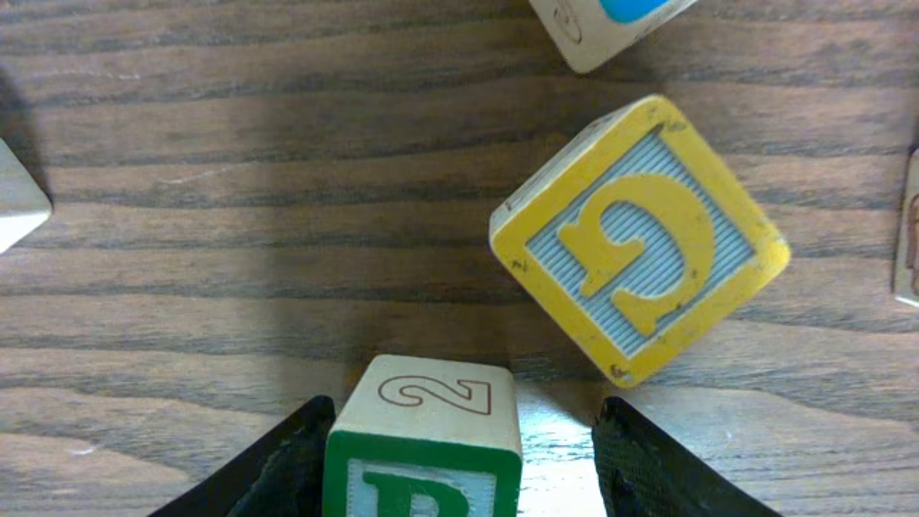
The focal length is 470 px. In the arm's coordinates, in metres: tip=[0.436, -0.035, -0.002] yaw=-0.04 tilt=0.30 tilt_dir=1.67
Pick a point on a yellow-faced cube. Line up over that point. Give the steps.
Yellow-faced cube: pixel (636, 239)
Where the gripper would land: (458, 423)
Error right in the image: about 0.025 m
Error up in the image: about 0.041 m
Image right, in the arm's axes = (cos(yaw), sin(yaw)) = (cos(-0.04), sin(-0.04)) = (0.999, -0.040)
Image up, in the arm's axes = (-sin(yaw), cos(yaw)) = (0.040, 0.999)
Move = error right * image right + error up * image up = 0.025 * (0.999, -0.040) + 0.041 * (0.040, 0.999) = (0.027, 0.040) m
Target = tip + move = (0.436, -0.035) + (0.027, 0.040) = (0.463, 0.005) m
Length of the move = sqrt(0.027^2 + 0.040^2) = 0.048 m
Lined up already (within 0.02 m)? 0.048 >= 0.02, so no
